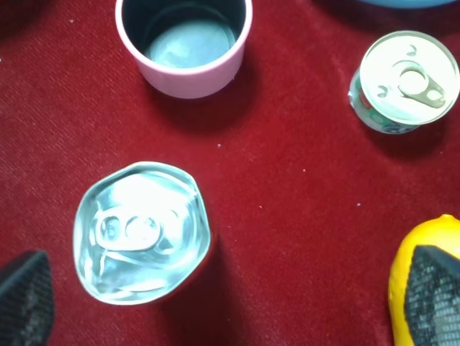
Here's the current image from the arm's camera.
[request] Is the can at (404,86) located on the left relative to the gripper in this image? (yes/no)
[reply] no
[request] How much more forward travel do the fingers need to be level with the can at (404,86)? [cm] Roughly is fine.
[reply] 21 centimeters
